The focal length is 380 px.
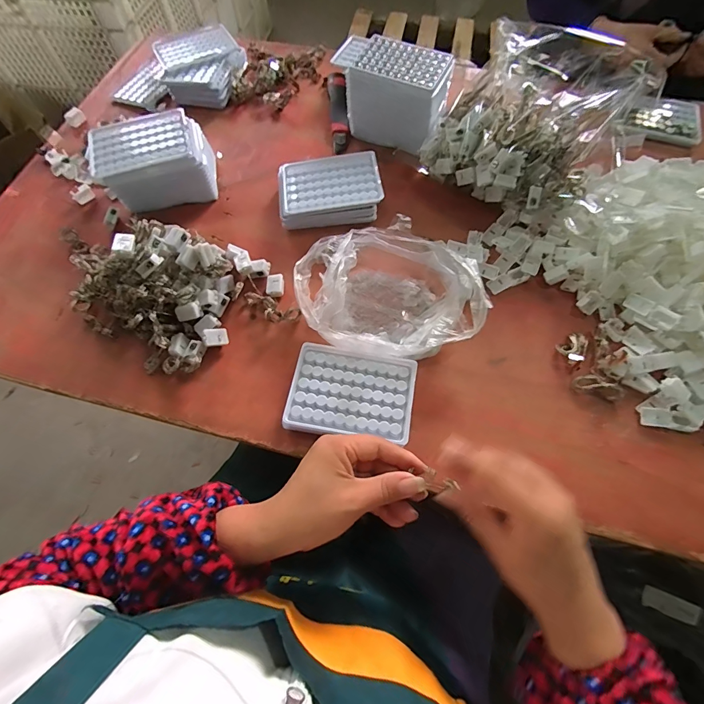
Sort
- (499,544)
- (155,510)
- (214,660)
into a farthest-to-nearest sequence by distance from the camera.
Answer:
(155,510) → (499,544) → (214,660)

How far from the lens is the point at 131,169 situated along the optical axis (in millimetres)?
494

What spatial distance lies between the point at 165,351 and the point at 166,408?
65mm

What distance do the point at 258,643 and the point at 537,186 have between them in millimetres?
540

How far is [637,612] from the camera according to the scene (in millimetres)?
660

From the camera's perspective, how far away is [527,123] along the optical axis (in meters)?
0.465

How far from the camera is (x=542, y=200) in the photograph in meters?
0.475

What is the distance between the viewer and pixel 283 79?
658 mm

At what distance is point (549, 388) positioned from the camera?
1.402ft

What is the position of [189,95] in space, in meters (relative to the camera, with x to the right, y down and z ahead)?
(-0.271, -0.427, 0.633)

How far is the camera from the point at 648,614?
65.2cm

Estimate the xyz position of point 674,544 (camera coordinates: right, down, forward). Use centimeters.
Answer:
(30.7, 18.4, 36.2)

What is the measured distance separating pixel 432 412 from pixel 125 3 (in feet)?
3.822

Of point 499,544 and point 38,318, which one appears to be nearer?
point 499,544

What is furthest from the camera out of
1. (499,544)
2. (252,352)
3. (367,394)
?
(252,352)

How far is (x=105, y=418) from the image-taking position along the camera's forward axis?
0.948 m

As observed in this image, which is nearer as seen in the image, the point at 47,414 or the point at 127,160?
the point at 127,160

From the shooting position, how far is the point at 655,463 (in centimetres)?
38.9

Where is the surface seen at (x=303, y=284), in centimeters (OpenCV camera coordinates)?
(-5.8, -8.1, 45.2)

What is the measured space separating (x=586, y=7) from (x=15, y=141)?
1325 millimetres

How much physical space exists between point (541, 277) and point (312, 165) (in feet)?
1.125

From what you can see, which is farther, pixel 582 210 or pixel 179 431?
pixel 179 431

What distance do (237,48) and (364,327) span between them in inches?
22.56
